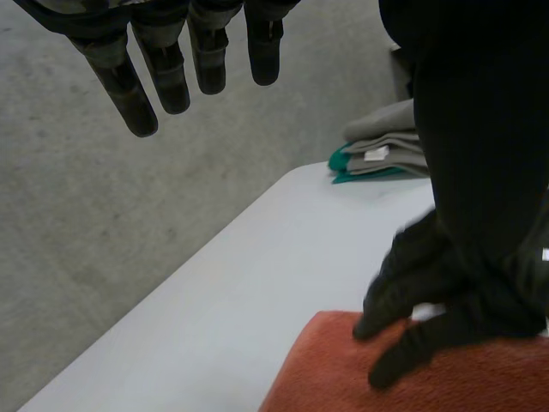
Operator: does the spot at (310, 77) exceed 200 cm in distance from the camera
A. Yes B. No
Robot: B
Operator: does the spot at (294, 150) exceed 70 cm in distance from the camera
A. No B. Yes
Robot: B
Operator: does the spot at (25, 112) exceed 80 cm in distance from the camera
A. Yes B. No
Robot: B
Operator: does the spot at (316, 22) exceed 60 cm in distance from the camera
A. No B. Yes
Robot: B
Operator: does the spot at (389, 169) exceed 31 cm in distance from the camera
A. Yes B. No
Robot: A
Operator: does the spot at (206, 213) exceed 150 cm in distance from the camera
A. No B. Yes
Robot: A
